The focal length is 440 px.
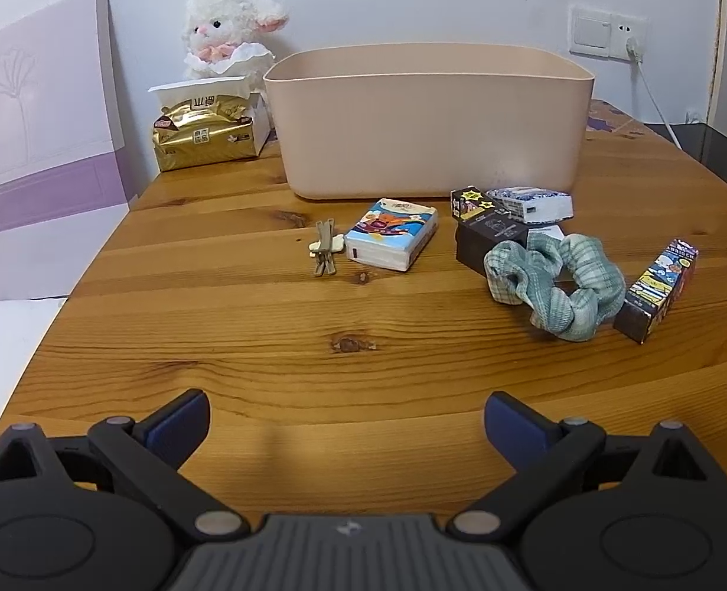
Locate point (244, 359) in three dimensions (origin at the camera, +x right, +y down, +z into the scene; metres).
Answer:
(-0.071, 0.038, 0.258)

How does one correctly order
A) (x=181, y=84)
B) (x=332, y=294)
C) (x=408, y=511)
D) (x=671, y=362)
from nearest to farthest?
1. (x=408, y=511)
2. (x=671, y=362)
3. (x=332, y=294)
4. (x=181, y=84)

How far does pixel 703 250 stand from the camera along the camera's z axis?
0.311 meters

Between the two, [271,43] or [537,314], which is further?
[271,43]

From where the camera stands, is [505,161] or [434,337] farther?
[505,161]

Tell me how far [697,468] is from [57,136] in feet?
2.759

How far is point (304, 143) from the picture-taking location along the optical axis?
0.356 m

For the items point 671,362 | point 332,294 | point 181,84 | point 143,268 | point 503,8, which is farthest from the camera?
point 503,8

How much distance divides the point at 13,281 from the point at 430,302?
88.6 cm

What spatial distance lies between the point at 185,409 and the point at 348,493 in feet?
0.315

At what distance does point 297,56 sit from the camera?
451 mm

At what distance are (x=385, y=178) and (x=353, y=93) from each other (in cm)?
8.3

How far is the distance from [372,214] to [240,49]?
0.378m

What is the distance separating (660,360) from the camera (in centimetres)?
22.8

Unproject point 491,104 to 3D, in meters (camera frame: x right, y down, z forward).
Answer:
(0.101, -0.150, 0.316)

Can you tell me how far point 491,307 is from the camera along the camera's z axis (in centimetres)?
27.8

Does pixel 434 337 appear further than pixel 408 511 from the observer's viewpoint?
Yes

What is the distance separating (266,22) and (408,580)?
0.659 meters

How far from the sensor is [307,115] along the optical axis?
33.6 cm

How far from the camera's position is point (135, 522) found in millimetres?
55

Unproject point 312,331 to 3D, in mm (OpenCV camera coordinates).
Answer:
(-32, 22, 272)

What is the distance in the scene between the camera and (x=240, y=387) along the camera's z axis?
9.44 inches

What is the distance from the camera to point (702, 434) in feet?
0.598
